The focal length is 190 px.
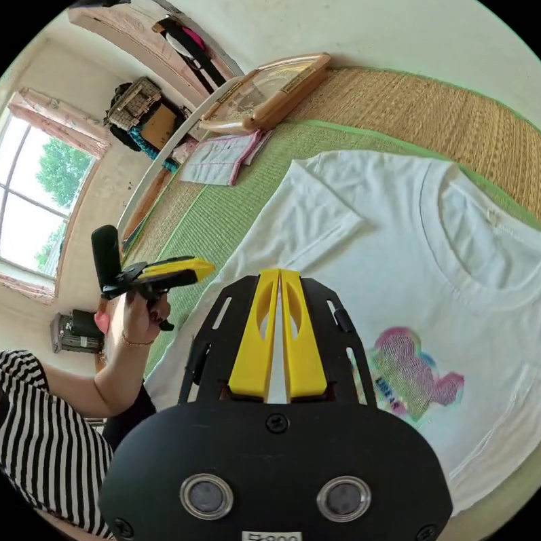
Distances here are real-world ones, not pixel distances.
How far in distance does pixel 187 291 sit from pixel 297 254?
276mm

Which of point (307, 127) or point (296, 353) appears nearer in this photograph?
point (296, 353)

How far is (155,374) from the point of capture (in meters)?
0.395

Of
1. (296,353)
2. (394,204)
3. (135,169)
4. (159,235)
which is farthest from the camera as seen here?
(135,169)

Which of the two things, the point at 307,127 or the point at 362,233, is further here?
the point at 307,127

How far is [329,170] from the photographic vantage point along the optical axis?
295mm

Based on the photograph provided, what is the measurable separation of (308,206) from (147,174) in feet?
2.380

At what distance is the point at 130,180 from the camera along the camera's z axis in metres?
2.073

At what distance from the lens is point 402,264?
20.3 centimetres

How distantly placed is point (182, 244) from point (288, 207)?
31.6 cm

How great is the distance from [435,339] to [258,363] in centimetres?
21.8

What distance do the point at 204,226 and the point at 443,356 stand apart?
0.511m

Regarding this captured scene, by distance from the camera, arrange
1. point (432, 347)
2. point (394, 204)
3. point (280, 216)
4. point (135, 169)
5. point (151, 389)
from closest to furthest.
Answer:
point (432, 347) → point (394, 204) → point (280, 216) → point (151, 389) → point (135, 169)

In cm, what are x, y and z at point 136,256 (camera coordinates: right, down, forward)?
(-54.3, -6.1, 67.4)

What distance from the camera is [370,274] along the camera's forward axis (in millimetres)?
222

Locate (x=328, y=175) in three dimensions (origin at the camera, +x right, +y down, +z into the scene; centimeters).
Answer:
(9.7, -16.1, 29.4)

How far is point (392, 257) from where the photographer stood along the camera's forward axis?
212 mm

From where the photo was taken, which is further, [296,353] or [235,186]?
[235,186]

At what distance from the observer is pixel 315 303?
9.2 cm

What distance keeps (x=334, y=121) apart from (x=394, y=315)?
1.278 ft

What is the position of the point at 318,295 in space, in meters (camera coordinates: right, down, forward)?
(0.025, 0.013, 0.097)

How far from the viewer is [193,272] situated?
23.5cm

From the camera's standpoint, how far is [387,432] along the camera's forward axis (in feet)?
0.121
